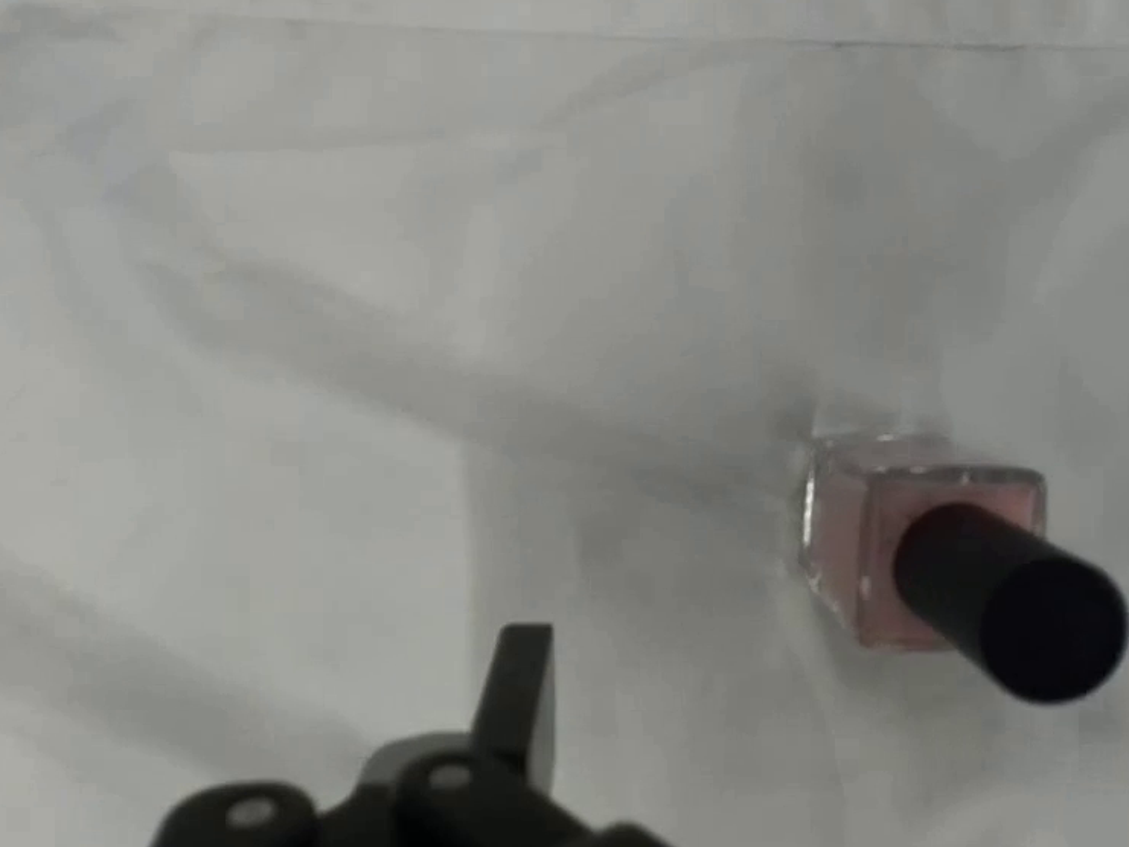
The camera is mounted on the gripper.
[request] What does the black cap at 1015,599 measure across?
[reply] Approximately 0.7 inches
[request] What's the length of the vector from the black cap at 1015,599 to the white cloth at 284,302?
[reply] Approximately 5.2 inches
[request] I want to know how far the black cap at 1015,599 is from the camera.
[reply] Approximately 5.0 inches
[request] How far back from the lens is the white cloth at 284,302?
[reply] Approximately 7.6 inches
